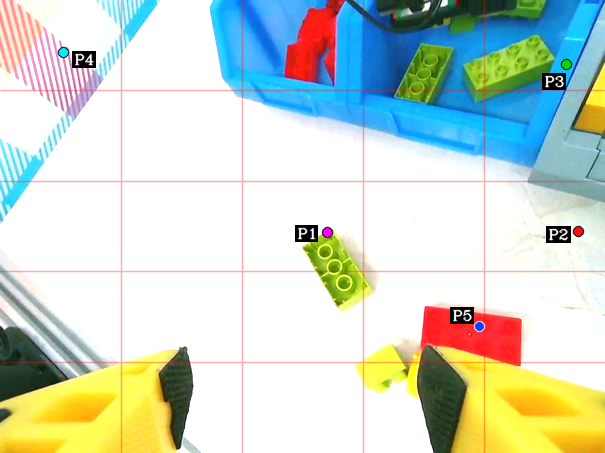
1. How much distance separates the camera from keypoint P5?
10.2 in
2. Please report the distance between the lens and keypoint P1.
12.7 in
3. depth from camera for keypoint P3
8.6 in
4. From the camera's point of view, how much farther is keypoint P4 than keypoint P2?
11.9 in
